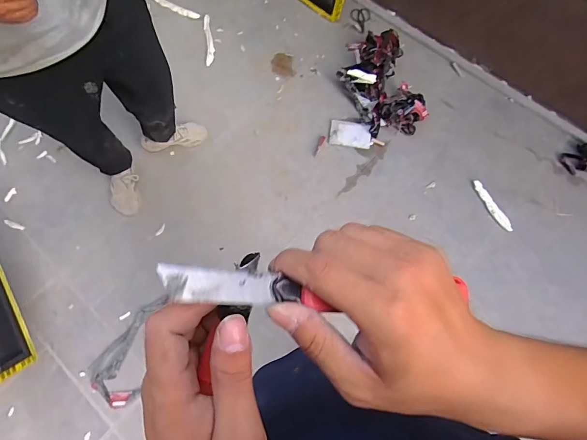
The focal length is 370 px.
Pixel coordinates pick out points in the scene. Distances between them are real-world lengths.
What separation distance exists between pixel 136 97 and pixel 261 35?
0.954 metres

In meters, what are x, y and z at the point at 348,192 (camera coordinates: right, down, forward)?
(0.244, -0.120, 1.644)

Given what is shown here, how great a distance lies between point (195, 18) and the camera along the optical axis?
6.540 ft

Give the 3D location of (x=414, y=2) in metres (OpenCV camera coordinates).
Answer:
(0.609, -1.099, 1.886)

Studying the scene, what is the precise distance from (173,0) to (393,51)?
1217 millimetres

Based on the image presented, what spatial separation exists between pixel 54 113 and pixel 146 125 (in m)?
0.408

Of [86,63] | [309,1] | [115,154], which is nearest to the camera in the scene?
[86,63]

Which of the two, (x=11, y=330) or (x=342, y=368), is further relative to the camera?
(x=11, y=330)

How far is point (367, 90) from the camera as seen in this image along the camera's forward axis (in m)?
1.771

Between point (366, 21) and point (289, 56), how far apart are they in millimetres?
516

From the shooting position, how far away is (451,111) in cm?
174.7

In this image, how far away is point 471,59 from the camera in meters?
1.867

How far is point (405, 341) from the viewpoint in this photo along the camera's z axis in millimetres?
188

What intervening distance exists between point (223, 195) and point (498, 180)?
1.190m

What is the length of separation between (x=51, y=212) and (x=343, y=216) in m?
1.236

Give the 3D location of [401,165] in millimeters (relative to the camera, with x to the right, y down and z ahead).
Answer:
(482, -245, 1667)

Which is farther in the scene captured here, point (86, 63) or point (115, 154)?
point (115, 154)

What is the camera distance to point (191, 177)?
5.405 ft

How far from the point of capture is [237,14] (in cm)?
203.5

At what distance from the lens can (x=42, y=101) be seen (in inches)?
39.54

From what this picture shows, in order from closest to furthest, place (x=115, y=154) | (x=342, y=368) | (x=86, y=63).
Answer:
(x=342, y=368) → (x=86, y=63) → (x=115, y=154)

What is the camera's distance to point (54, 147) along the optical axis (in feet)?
5.445

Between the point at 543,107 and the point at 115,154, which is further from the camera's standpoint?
the point at 543,107
